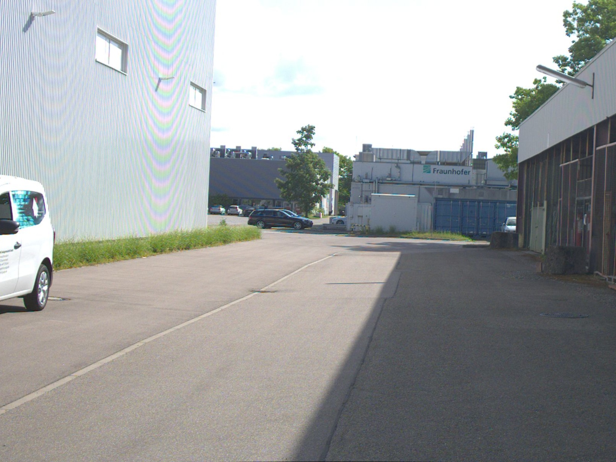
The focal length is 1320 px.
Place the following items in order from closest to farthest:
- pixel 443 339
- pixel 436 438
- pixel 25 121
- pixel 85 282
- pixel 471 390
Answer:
pixel 436 438, pixel 471 390, pixel 443 339, pixel 85 282, pixel 25 121

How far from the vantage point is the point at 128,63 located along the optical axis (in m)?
43.0

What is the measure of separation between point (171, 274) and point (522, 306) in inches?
374

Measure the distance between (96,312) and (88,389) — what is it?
23.6 feet

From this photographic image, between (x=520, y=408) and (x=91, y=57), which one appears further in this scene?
(x=91, y=57)

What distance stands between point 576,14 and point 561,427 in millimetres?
63962

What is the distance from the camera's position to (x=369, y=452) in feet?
27.7

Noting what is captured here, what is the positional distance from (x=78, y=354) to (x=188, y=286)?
11628mm

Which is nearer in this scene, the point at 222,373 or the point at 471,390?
the point at 471,390

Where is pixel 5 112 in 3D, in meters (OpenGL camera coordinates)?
(-6.98, 2.70, -30.50)

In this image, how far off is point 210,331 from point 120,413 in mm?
6627

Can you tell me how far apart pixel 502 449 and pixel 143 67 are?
1460 inches

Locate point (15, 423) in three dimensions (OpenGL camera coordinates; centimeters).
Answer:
(-210, -138, -954)

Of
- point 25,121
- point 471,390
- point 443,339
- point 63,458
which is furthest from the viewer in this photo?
point 25,121

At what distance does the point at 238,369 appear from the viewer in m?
12.8

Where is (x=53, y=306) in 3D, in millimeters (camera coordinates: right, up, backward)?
(-3493, -1031, -18188)

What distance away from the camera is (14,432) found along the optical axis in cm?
921

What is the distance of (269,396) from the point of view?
1090 centimetres

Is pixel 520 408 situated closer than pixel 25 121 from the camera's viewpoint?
Yes

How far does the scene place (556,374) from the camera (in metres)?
12.7

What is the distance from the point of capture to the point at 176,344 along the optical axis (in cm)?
1496

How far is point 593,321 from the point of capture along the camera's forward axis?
62.4ft

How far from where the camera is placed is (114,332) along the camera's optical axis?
1594 cm
